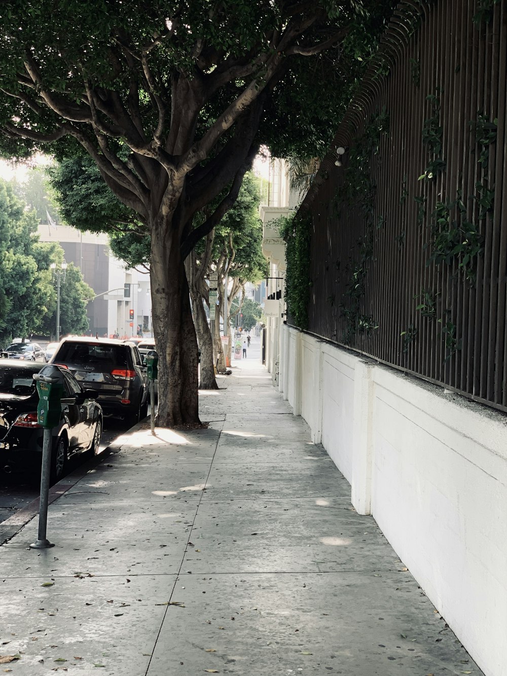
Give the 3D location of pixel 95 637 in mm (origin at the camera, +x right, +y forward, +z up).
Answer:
(-891, 4719, -1685)

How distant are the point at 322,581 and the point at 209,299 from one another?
25.4 meters

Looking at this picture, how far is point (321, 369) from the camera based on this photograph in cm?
1239

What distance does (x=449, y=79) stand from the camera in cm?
517

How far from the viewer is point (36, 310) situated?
62531 mm

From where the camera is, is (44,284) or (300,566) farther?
(44,284)

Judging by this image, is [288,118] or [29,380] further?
[288,118]

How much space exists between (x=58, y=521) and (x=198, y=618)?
296cm

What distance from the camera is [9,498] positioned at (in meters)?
9.33

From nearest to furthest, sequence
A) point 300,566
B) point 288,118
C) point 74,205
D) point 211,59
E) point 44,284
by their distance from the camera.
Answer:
point 300,566 < point 211,59 < point 288,118 < point 74,205 < point 44,284

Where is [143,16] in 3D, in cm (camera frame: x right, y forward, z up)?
(-147, 1124, 431)

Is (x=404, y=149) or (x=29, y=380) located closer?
(x=404, y=149)

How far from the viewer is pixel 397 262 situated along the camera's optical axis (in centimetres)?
691

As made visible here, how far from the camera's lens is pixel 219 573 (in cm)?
594

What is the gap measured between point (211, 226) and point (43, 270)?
55.9m

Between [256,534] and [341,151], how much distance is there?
4878mm

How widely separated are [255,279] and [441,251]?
150 ft

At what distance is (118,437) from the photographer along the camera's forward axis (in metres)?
14.1

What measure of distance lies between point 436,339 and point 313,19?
783cm

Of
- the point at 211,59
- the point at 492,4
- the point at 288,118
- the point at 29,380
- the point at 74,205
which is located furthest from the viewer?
the point at 74,205

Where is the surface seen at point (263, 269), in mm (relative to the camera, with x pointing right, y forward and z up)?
(544, 46188, 3766)

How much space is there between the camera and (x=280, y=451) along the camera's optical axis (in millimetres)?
12086

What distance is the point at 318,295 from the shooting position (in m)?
14.2
